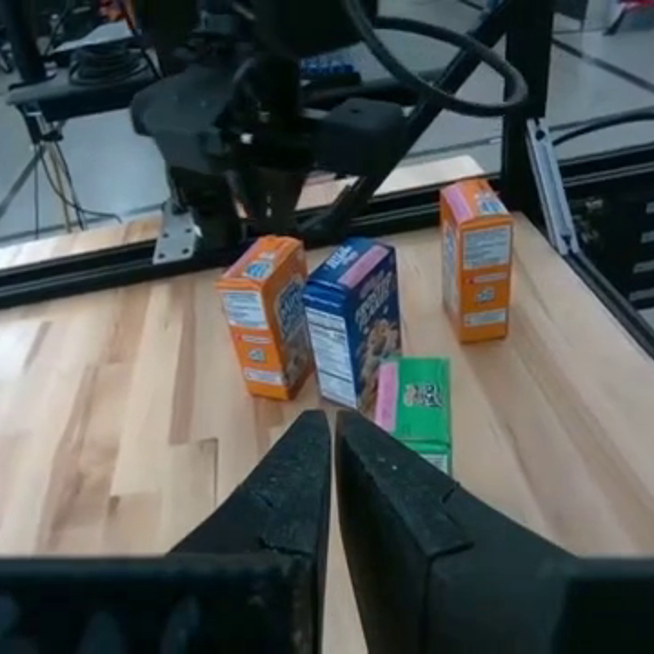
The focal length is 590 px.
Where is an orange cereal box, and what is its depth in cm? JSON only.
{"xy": [262, 282], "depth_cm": 44.7}
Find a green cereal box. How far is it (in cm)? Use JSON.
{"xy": [411, 415], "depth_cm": 31.2}
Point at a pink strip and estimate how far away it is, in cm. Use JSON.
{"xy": [387, 371], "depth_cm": 34.3}
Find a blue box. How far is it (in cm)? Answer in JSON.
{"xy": [351, 289], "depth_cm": 42.2}
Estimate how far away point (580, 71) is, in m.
3.508
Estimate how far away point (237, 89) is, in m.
0.331
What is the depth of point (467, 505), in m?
0.069
